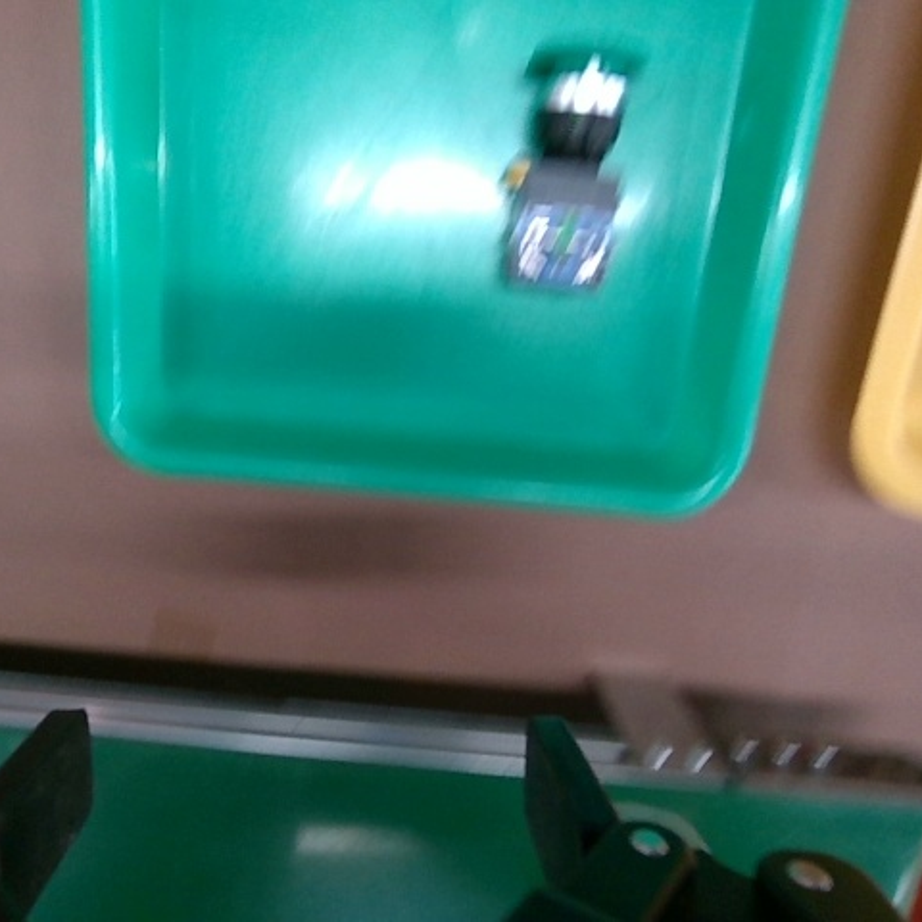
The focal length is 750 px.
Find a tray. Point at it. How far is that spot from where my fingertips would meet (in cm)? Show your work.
Where the fingertips would meet: at (315, 734), depth ≈ 16.4 cm
Tray: at (310, 317), depth ≈ 29.8 cm
Ahead = object depth - fingertip depth = 29.8 - 16.4 = 13.4 cm
Right of the fingertips ≈ -1.1 cm
Down from the fingertips ≈ -11.8 cm
Total distance = √(ahead² + right² + down²) = √(13.4² + (-1.1)² + (-11.8)²) = 17.9 cm
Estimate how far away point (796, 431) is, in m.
0.297
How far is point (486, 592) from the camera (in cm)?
32.6
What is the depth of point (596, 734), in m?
0.292
